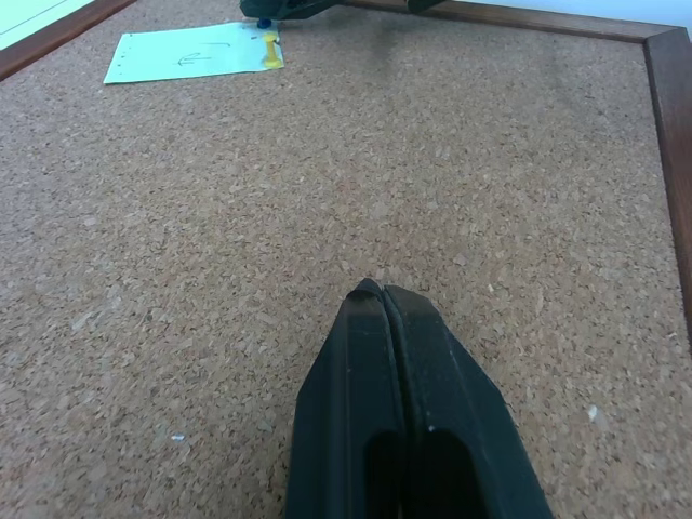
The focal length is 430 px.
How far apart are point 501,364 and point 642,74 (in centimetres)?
15.8

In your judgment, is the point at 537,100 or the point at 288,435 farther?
the point at 537,100

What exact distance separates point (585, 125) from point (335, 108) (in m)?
0.092

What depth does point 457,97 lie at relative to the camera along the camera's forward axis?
0.549 ft

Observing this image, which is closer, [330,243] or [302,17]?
[330,243]

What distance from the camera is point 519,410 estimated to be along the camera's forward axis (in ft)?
0.297

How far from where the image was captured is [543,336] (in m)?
0.101

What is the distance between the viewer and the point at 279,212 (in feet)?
0.423

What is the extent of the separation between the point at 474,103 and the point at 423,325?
118mm

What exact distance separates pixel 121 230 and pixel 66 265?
0.017 m

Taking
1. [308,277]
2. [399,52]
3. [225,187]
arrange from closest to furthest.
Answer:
[308,277] → [225,187] → [399,52]

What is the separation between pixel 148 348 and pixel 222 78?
126 mm

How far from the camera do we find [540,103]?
0.164 meters

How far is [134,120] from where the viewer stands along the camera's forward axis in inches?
6.37

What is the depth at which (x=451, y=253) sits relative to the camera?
0.118m

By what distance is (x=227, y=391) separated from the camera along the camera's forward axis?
94 millimetres

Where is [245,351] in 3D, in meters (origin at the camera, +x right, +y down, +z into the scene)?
(-0.024, 0.021, 0.100)

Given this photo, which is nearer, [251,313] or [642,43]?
[251,313]

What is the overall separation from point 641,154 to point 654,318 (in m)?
0.069

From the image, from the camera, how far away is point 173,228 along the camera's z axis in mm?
126

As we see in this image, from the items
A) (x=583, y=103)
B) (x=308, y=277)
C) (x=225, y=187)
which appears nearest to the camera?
(x=308, y=277)

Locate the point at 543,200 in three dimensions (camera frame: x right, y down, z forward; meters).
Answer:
(0.060, -0.019, 0.131)

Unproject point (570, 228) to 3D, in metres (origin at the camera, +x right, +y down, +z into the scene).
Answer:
(0.065, -0.009, 0.123)
